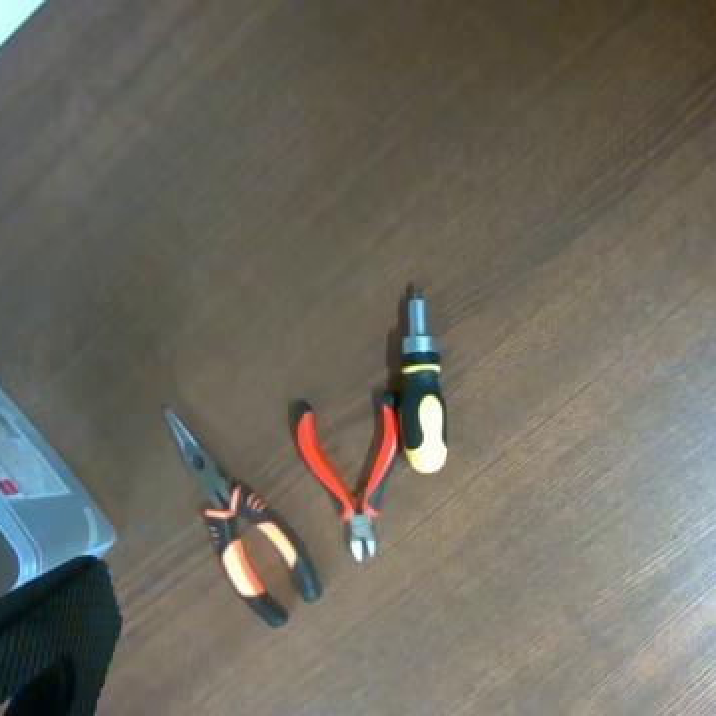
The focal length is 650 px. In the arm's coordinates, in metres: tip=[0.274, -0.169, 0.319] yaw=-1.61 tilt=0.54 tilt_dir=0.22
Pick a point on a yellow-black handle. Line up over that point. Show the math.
Yellow-black handle: pixel (424, 416)
Where the gripper would land: (505, 457)
Offset right in the picture ≈ -0.049 m
Offset up in the picture ≈ 0.026 m
Picture right, in the arm's axes = (cos(yaw), sin(yaw)) = (cos(-1.61), sin(-1.61)) = (-0.039, -0.999)
Picture up, in the arm's axes = (-sin(yaw), cos(yaw)) = (0.999, -0.039)
Move = offset right * picture right + offset up * picture up = -0.049 * (-0.039, -0.999) + 0.026 * (0.999, -0.039) = (0.028, 0.048) m
Target = tip + move = (0.274, -0.169) + (0.028, 0.048) = (0.302, -0.121) m
Distance to move = sqrt(0.028^2 + 0.048^2) = 0.056 m
Lined up already (within 0.02 m)? 0.056 >= 0.02, so no
